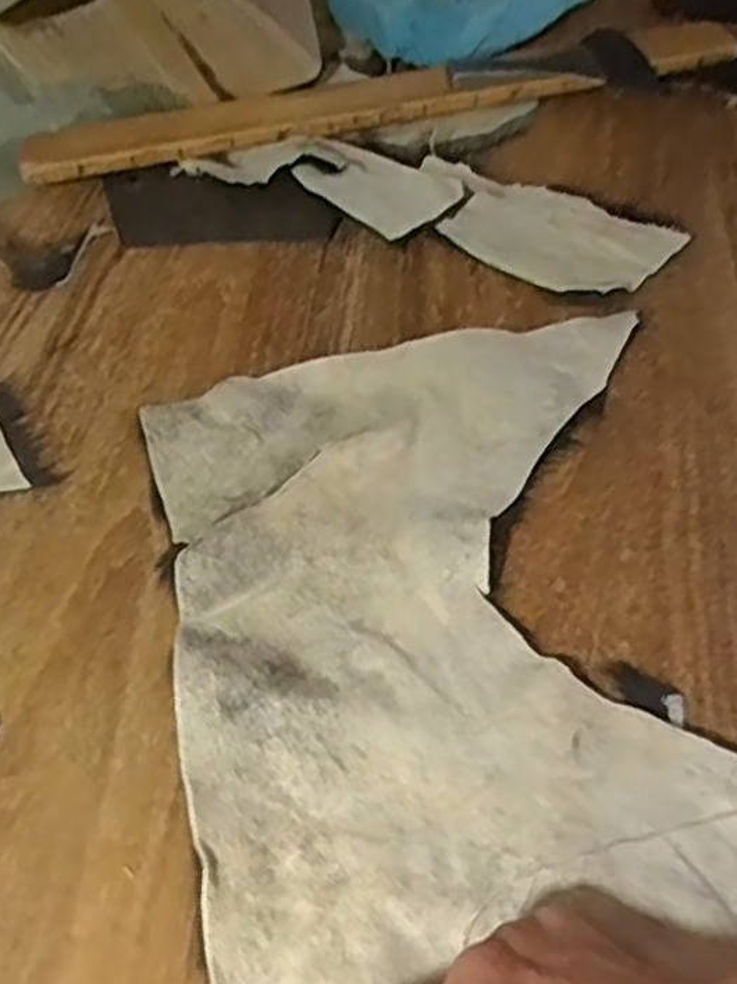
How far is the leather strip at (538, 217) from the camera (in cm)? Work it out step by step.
Edge pixels: (421, 166), (689, 239)
Physical size ≈ 16.8 cm
Size in the image = √((689 - 421)² + (239 - 166)²) = 278 px
Focal length ≈ 940 px
Depth = focal length · physical size / size in the image = 940 · 16.8 / 278 = 56.8 cm
